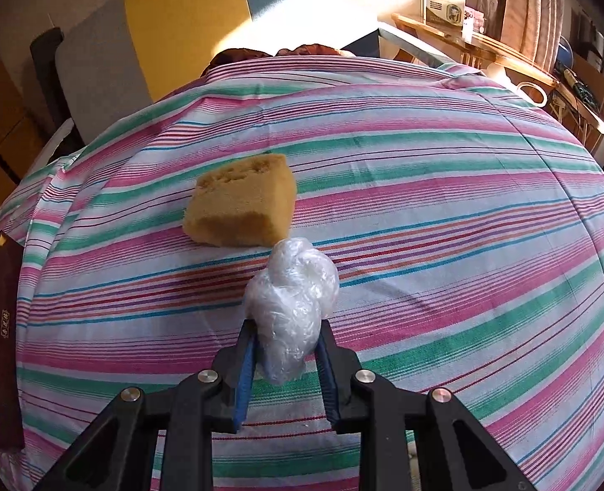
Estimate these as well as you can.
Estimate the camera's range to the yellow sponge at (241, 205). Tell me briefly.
Close to 13.9cm.
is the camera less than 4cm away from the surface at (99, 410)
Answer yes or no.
No.
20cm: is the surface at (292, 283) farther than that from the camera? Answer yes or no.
No.
